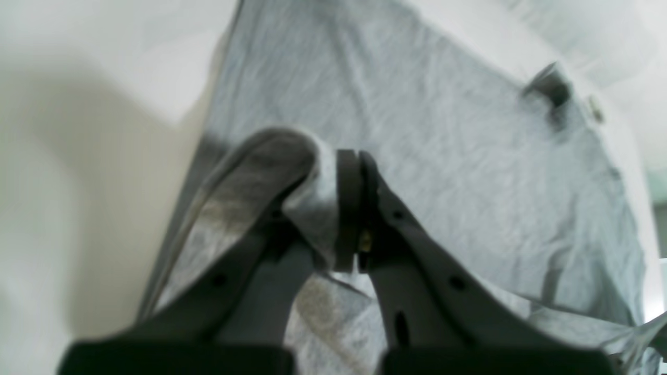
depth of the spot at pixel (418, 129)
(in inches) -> 10.9 in
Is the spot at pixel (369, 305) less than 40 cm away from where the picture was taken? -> yes
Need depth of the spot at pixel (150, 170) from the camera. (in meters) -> 0.163 m
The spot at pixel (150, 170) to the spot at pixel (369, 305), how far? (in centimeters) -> 16.4 cm
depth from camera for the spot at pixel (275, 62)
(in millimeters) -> 223 mm
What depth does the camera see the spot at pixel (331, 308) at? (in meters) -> 0.189 m
